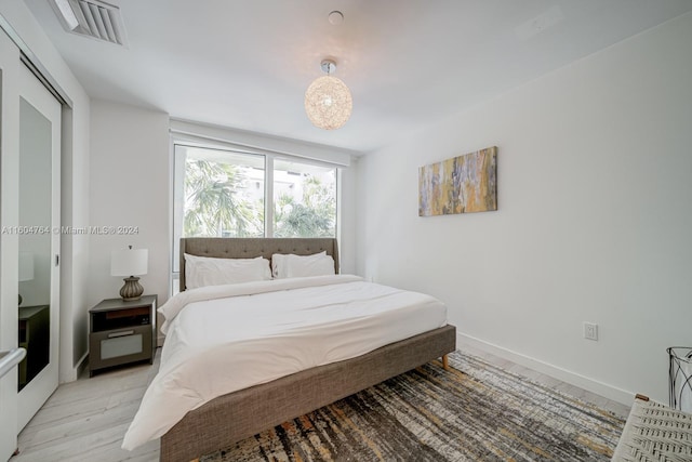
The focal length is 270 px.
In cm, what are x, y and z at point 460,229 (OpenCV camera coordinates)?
(124, -1, 300)

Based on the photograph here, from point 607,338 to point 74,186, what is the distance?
4.28 m

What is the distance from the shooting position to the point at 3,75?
4.64 ft

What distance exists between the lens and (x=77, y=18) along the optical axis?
65.2 inches

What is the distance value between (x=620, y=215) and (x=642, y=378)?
3.60 ft

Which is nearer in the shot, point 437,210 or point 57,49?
point 57,49

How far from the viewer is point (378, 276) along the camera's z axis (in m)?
4.15

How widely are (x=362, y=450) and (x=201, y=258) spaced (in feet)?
7.84

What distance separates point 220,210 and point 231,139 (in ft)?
2.96

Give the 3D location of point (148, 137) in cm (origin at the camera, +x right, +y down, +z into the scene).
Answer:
(-204, -96, 284)

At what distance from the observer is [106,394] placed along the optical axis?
2.04 meters

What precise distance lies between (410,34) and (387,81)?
558 millimetres

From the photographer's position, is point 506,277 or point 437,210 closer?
point 506,277

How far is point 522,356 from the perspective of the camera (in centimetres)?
247

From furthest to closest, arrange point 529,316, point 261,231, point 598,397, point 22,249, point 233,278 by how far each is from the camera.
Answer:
point 261,231 > point 233,278 > point 529,316 > point 598,397 > point 22,249

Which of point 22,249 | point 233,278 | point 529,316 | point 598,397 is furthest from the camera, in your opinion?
point 233,278

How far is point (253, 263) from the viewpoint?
10.2 feet

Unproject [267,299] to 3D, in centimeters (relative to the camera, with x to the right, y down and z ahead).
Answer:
(-66, 57, 231)

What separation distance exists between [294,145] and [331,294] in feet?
7.68

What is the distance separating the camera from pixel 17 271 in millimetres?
1562

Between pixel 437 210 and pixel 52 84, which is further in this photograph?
pixel 437 210

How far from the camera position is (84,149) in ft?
8.19

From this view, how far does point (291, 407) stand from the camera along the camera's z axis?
1.52m
